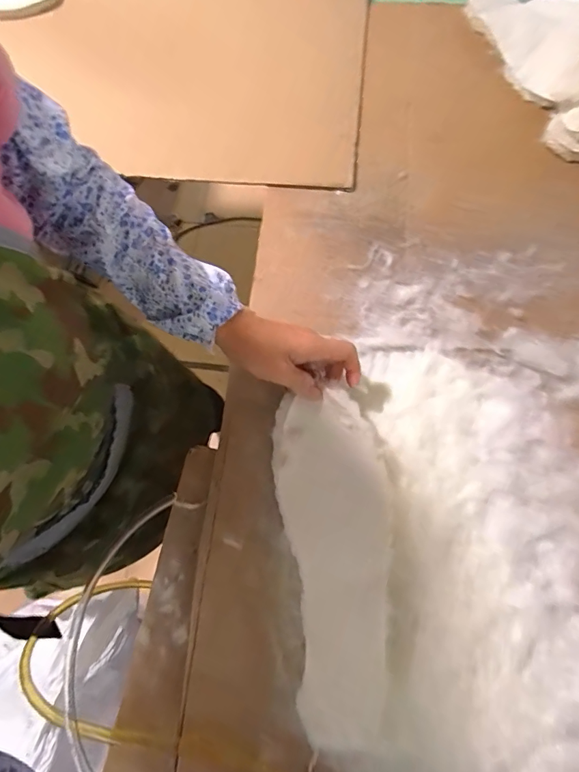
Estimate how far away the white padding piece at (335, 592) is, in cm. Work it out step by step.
Endpoints: (324, 391), (358, 753)
Physical span ≈ 32.1 cm
Apparent span = √((358 - 324)² + (753 - 391)²) = 364 px
Focal length ≈ 420 px
Distance = focal length · physical span / apparent span = 420 · 32.1 / 364 = 37.0 cm
